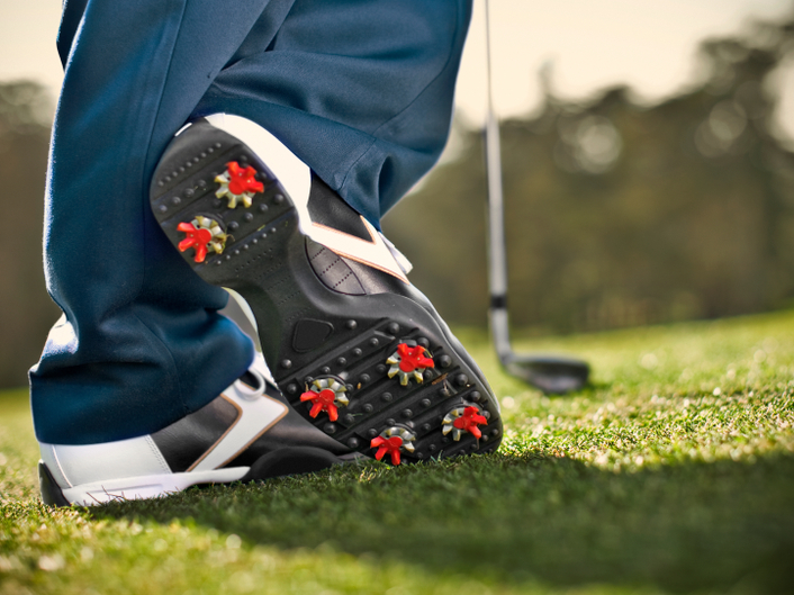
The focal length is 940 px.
measured depth of point 128,388:
55.6 centimeters.
range the golf club at 497,259 to the golf club head at 549,372:
13.7 centimeters.
the black rubber outsole at 323,313/the golf club head farther from lens:
The golf club head.
the golf club depth:
99.3 centimeters.
